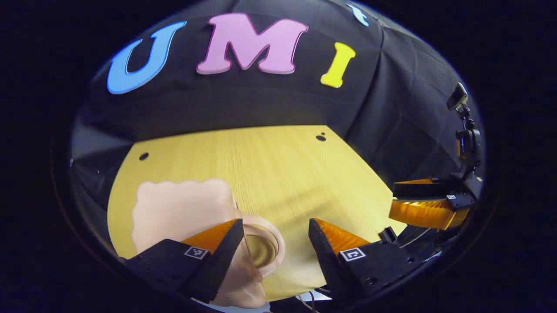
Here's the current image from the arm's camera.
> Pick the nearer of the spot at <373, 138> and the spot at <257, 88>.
The spot at <257, 88>
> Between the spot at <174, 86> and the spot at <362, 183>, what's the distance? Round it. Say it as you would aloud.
Eighty centimetres
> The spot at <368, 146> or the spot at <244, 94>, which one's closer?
The spot at <244, 94>
